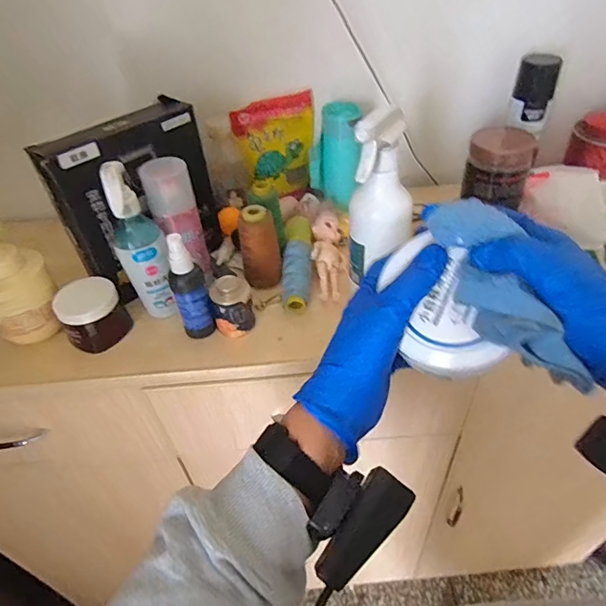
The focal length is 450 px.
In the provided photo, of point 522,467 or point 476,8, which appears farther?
point 522,467

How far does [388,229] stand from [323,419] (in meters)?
0.25

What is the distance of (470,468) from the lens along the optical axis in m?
1.05

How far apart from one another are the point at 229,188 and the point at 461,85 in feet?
1.23

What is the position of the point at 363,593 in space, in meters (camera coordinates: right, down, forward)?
(0.152, 0.723, 1.126)

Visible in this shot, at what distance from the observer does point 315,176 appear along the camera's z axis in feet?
2.21

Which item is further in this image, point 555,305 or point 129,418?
point 129,418

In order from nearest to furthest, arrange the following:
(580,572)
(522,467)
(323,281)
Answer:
(323,281) → (522,467) → (580,572)

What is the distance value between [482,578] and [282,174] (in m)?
1.10

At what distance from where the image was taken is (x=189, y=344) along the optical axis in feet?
1.74

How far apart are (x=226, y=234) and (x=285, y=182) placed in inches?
5.30

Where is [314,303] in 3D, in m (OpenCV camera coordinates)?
(0.014, 0.001, 0.561)

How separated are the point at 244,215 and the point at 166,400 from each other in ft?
0.78

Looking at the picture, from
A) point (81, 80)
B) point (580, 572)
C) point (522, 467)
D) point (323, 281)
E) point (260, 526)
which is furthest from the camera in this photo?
point (580, 572)

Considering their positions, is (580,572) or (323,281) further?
(580,572)

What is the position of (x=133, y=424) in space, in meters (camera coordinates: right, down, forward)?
(-0.215, 0.154, 0.572)

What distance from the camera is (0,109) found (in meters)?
0.67

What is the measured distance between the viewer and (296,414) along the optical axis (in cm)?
29.2

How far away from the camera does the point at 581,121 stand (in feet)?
2.04

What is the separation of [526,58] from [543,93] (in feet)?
0.16

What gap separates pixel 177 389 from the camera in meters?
0.52

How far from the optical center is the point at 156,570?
0.25 meters

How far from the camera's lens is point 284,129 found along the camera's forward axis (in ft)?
2.20
